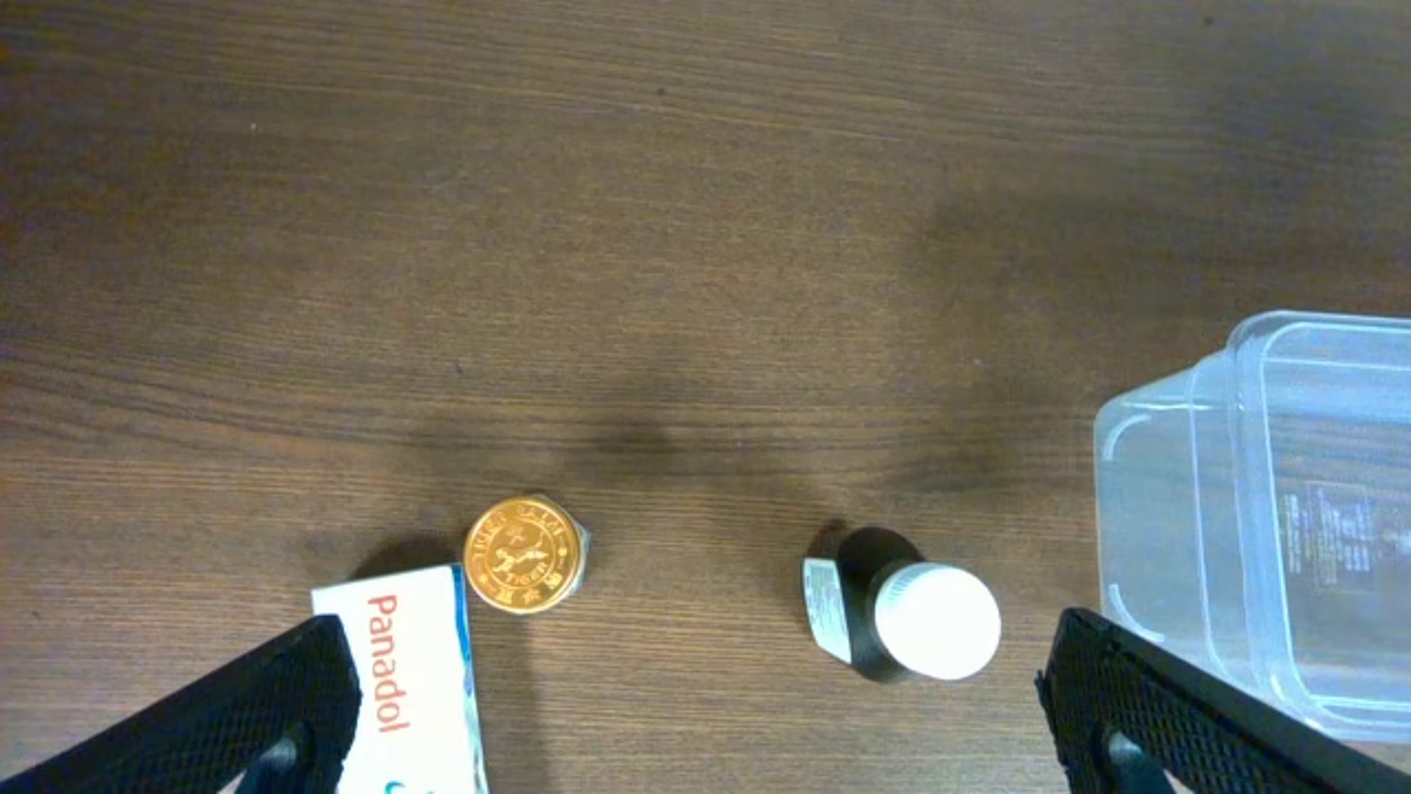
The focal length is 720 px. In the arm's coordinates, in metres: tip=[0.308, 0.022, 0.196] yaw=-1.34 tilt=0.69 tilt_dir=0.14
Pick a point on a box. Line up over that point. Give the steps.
Box: at (413, 753)
Going straight down, the gripper lands at: (668, 591)
Error right in the picture ≈ -0.089 m
Error up in the picture ≈ -0.054 m
Picture right, in the arm's axes = (cos(yaw), sin(yaw)) = (cos(-1.34), sin(-1.34)) = (0.229, -0.973)
Picture up, in the arm's axes = (-sin(yaw), cos(yaw)) = (0.973, 0.229)
Move = error right · picture right + error up · picture up = -0.089 · (0.229, -0.973) + (-0.054) · (0.973, 0.229) = (-0.073, 0.074) m
Goal = tip + move = (0.308, 0.022) + (-0.073, 0.074) = (0.235, 0.096) m
Distance to move = √((-0.073)² + 0.074²) = 0.104 m
Lined up before moving (within 0.02 m)? 0.104 ≥ 0.02, so no
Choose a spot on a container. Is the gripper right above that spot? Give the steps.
Container: at (1251, 451)
Going straight down, the gripper lands at: (668, 591)
Error right in the picture ≈ 0.181 m
Error up in the picture ≈ 0.047 m
Picture right, in the arm's axes = (cos(yaw), sin(yaw)) = (cos(-1.34), sin(-1.34)) = (0.229, -0.973)
Picture up, in the arm's axes = (-sin(yaw), cos(yaw)) = (0.973, 0.229)
Move = error right · picture right + error up · picture up = 0.181 · (0.229, -0.973) + 0.047 · (0.973, 0.229) = (0.087, -0.165) m
Goal = tip + move = (0.308, 0.022) + (0.087, -0.165) = (0.395, -0.143) m
Distance to move = √(0.087² + (-0.165)²) = 0.187 m
Lined up (within 0.02 m)? 0.187 ≥ 0.02, so no
